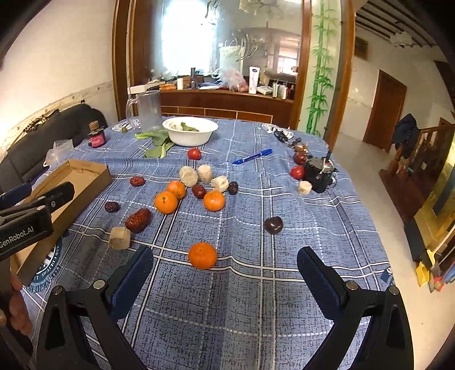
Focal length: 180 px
Need to know the nearer one: the white bowl or the blue plaid cloth. Use a full sentence. Answer: Comparing how far the white bowl and the blue plaid cloth are from the camera, the nearer is the blue plaid cloth.
the small orange located at (x=202, y=256), width
Use a full sentence. Answer: Side to side, the width of the small orange located at (x=202, y=256) is about 3.3 cm.
between the small orange located at (x=202, y=256) and the blue pen which is further from camera
Use a full sentence. Answer: Seen from the camera, of the small orange located at (x=202, y=256) and the blue pen the further one is the blue pen.
Camera-to-tomato located at (x=195, y=154) range? Use a full sentence. Answer: The range from the camera to the tomato located at (x=195, y=154) is 38.8 cm.
